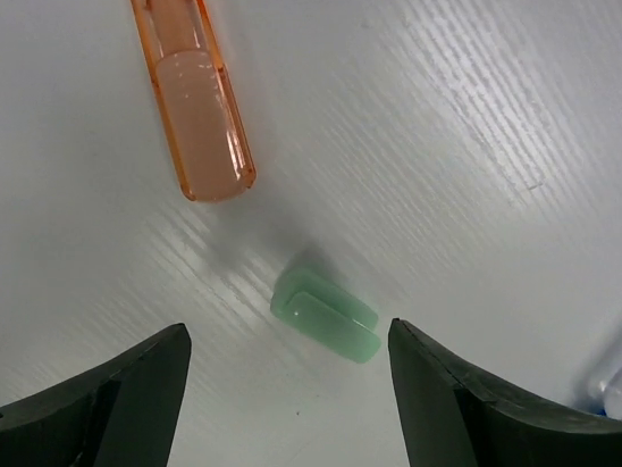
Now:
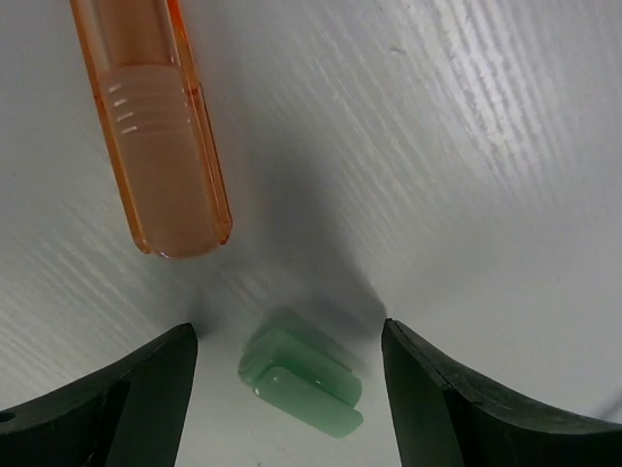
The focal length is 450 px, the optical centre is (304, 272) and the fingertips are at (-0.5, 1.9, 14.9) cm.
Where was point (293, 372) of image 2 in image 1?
[315, 298]
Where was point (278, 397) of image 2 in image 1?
[304, 321]
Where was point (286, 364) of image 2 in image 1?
[308, 292]
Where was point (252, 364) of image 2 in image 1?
[279, 295]
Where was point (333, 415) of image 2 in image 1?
[353, 338]
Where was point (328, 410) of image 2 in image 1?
[349, 333]
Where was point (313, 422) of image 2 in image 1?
[336, 348]
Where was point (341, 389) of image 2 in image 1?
[359, 315]
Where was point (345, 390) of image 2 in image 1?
[363, 316]
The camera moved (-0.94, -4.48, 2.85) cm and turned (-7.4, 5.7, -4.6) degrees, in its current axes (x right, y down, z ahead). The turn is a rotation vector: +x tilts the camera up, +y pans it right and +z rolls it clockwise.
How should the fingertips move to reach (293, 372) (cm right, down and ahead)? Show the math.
In image 1: (315, 298)
Lens distortion: small
Without the rotation = (315, 298) rotated by (7.4, -5.7, 4.6) degrees = (270, 239)
Parallax in y = 239 − 372 = -133 px
Pixels from centre = 239 − 272 = -33 px
Depth = (focal length × move down − pixels from centre × move ahead) ÷ parallax = (450 × (-4.48) − (-33) × 2.85) ÷ (-133) = (-2016 − (-94.05)) ÷ (-133) = -1921.95 ÷ (-133) = 14.5 cm
Right of the camera = (x − centre x) × depth ÷ focal length = (293 − 304) × 14.5 ÷ 450 = -0.4 cm
Down from the camera = (y − centre y) × depth ÷ focal length = (372 − 272) × 14.5 ÷ 450 = 3.2 cm
From the fingertips = (right, down, depth) − fingertips = (-0.4, 3.2, 14.5) − (-0.5, 1.9, 14.9) = (0.1, 1.3, -0.4) cm
Between the fingers? yes
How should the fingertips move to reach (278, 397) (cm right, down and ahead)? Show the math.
In image 1: (304, 321)
Lens distortion: small
Without the rotation = (304, 321) rotated by (7.4, -5.7, 4.6) degrees = (258, 261)
Parallax in y = 261 − 397 = -136 px
Pixels from centre = 261 − 272 = -11 px
Depth = (focal length × move down − pixels from centre × move ahead) ÷ parallax = (450 × (-4.48) − (-11) × 2.85) ÷ (-136) = (-2016 − (-31.35)) ÷ (-136) = -1984.65 ÷ (-136) = 14.6 cm
Right of the camera = (x − centre x) × depth ÷ focal length = (278 − 304) × 14.6 ÷ 450 = -0.8 cm
Down from the camera = (y − centre y) × depth ÷ focal length = (397 − 272) × 14.6 ÷ 450 = 4.1 cm
From the fingertips = (right, down, depth) − fingertips = (-0.8, 4.1, 14.6) − (-0.5, 1.9, 14.9) = (-0.3, 2.2, -0.3) cm
Between the fingers? maybe
